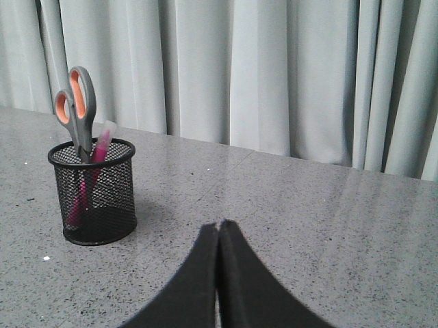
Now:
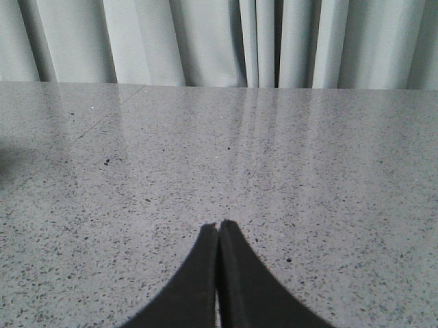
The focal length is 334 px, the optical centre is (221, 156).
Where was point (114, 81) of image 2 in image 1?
[227, 143]
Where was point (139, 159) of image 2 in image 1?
[247, 234]
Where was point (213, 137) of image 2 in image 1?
[315, 222]
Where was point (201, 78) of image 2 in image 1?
[306, 152]
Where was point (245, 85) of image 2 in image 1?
[350, 164]
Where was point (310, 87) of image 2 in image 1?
[419, 177]
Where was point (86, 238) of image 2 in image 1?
hidden
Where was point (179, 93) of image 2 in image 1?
[284, 165]
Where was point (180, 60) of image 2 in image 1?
[288, 132]
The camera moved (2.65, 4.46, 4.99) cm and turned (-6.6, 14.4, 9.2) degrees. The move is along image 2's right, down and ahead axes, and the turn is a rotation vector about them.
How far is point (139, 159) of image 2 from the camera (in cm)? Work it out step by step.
Match in image 1: (247, 234)
Lens distortion: small
Without the rotation = (247, 234) rotated by (6.6, -14.4, -9.2) degrees = (172, 196)
Shift in y = 196 − 159 = 37 px
Pixels from centre = 196 − 156 = 40 px
Depth = (focal length × move down − pixels from centre × move ahead) / shift = (334 × 4.46 − 40 × 4.99) / 37 = (1489.64 − 199.6) / 37 = 1290.04 / 37 = 34.9 cm
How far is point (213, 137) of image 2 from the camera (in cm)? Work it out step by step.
Match in image 1: (315, 222)
Lens distortion: small
Without the rotation = (315, 222) rotated by (6.6, -14.4, -9.2) degrees = (234, 172)
Shift in y = 172 − 137 = 35 px
Pixels from centre = 172 − 156 = 16 px
Depth = (focal length × move down − pixels from centre × move ahead) / shift = (334 × 4.46 − 16 × 4.99) / 35 = (1489.64 − 79.84) / 35 = 1409.8 / 35 = 40.3 cm
